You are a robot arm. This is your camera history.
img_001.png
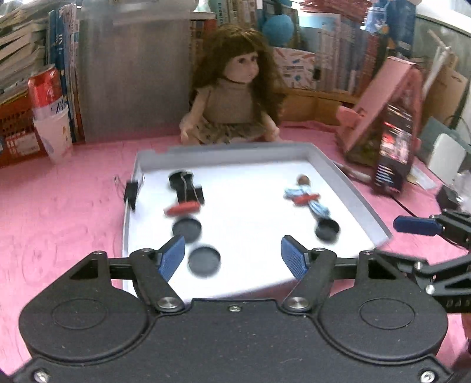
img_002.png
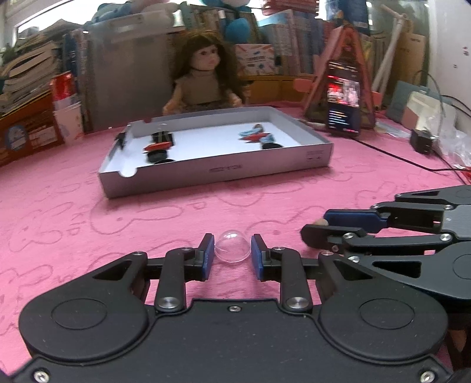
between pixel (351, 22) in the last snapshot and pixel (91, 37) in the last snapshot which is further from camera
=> Looks like pixel (351, 22) in the last snapshot.
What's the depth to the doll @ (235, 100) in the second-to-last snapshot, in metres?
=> 0.375 m from the camera.
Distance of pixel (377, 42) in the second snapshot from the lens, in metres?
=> Depth: 0.557 m.
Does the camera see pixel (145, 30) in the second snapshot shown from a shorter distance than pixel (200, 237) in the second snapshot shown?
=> nope
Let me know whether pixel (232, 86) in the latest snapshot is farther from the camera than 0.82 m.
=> nope
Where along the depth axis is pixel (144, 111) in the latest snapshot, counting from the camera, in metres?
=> Maybe 0.519 m.
